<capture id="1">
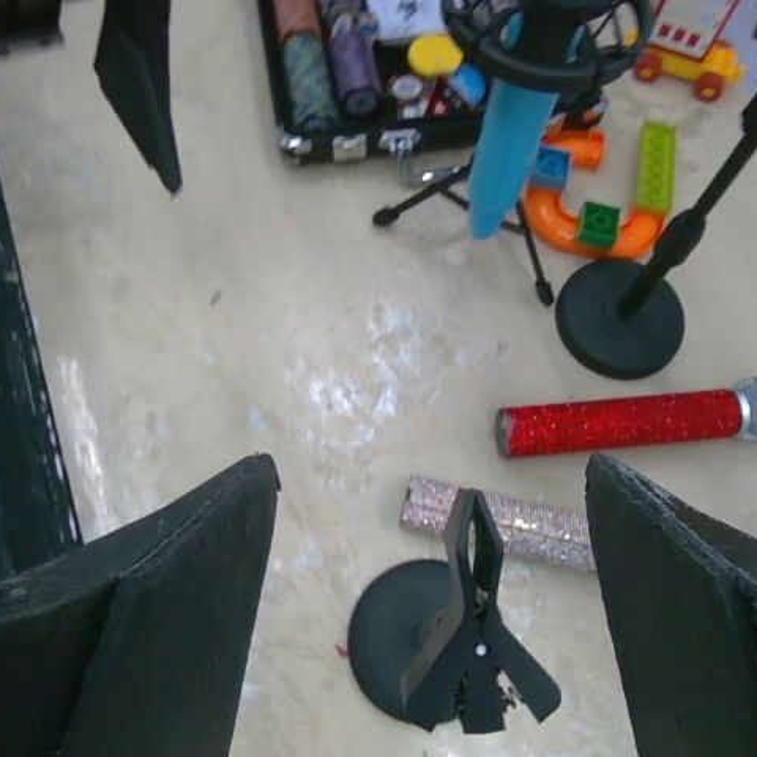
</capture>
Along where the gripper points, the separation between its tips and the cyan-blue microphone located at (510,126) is 0.256 metres.
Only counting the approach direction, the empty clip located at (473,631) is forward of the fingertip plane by 0.013 metres.
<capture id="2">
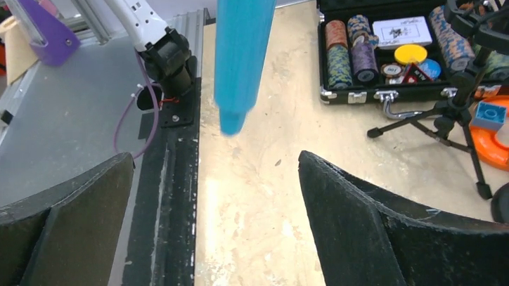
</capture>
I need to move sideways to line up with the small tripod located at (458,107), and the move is 0.307 metres to the right.
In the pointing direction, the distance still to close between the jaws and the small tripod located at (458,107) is 0.191 metres.
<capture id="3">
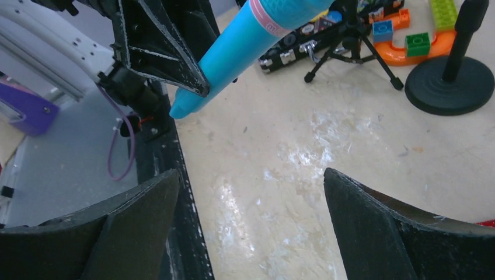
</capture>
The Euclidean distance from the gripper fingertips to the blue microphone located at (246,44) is 0.101 metres.
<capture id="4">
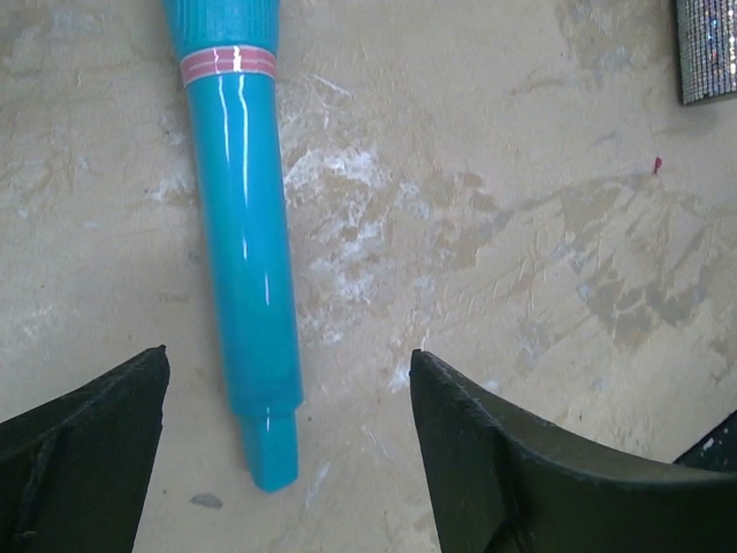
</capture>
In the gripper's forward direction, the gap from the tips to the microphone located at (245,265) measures 0.050 metres.
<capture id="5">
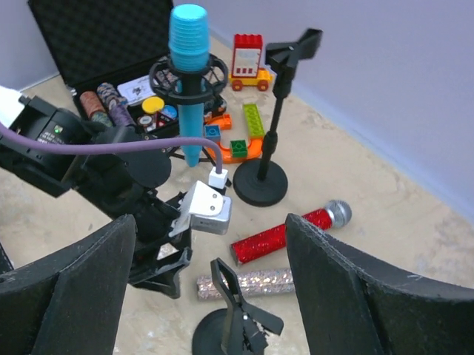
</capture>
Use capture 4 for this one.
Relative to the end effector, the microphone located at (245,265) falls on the left.
